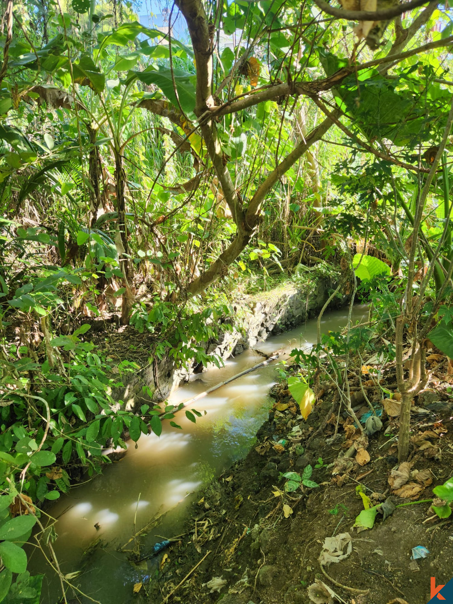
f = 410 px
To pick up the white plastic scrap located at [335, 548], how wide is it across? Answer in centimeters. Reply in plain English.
Edge to edge, the white plastic scrap located at [335, 548] spans 12.6 centimeters.

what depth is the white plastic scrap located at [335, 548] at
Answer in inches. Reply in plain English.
The white plastic scrap located at [335, 548] sits 73.5 inches from the camera.

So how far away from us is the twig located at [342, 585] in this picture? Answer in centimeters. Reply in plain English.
The camera sees the twig located at [342, 585] at a depth of 173.1 centimeters.

